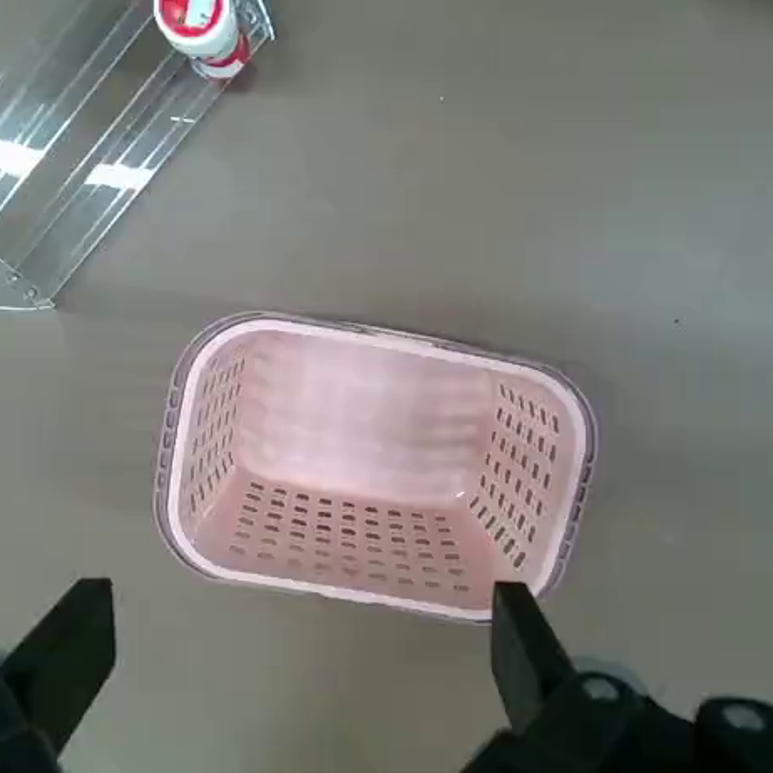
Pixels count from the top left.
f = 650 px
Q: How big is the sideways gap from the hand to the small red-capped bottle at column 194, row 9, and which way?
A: left 10 cm
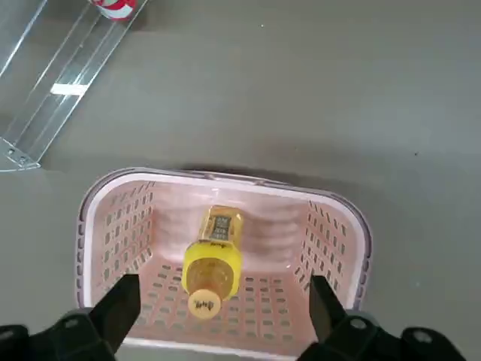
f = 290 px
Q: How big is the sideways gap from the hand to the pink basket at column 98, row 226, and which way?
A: left 14 cm
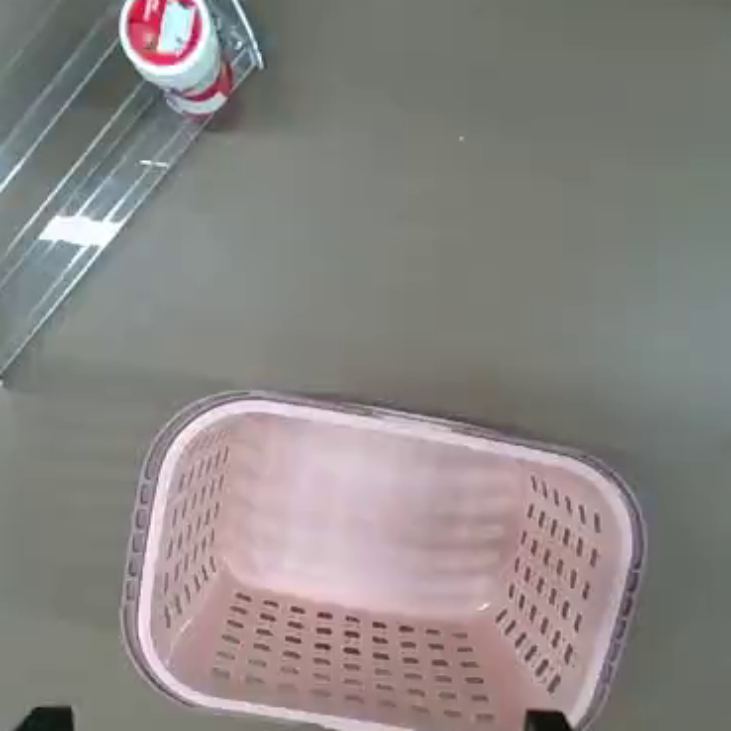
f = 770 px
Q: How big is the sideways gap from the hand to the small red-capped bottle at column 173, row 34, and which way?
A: left 10 cm
